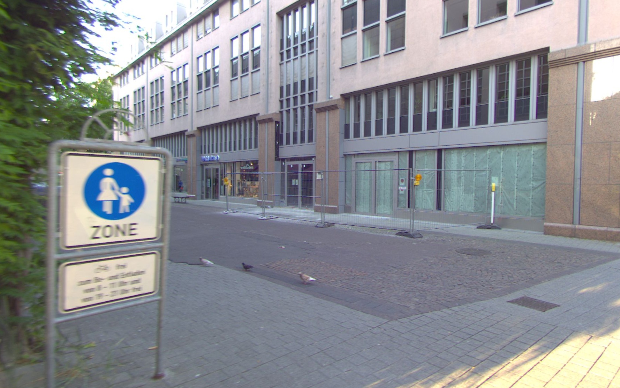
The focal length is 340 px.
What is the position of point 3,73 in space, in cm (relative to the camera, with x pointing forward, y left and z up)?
(288, 249, 94)

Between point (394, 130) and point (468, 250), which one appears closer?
point (468, 250)

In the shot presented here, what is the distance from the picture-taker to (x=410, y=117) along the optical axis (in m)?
14.4

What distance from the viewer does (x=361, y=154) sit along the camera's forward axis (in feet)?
53.8

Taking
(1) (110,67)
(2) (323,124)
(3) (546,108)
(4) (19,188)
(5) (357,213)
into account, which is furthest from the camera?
(2) (323,124)

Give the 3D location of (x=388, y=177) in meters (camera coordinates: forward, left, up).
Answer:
(15.41, -3.59, 0.72)

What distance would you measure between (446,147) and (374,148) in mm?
3375

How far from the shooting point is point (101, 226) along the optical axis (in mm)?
2305

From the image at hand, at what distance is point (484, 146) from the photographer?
12.3 meters

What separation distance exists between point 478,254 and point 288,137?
14.2m

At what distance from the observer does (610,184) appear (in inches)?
371

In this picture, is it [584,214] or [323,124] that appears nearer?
[584,214]

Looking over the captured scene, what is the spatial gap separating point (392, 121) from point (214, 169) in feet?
66.5

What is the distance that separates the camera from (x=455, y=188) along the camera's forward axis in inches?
519

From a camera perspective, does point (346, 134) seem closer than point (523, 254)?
No

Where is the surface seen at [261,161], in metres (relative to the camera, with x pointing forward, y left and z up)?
(21.51, 3.00, 1.96)

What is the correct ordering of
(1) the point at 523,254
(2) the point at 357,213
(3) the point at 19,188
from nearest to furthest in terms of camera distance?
1. (3) the point at 19,188
2. (1) the point at 523,254
3. (2) the point at 357,213

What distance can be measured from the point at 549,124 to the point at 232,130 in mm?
19414

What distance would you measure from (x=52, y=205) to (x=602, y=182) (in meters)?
12.4

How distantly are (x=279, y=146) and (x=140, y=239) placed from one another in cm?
1190

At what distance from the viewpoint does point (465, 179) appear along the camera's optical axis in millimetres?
12822

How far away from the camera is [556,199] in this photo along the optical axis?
33.9ft

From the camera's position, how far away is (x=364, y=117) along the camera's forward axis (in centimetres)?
1634
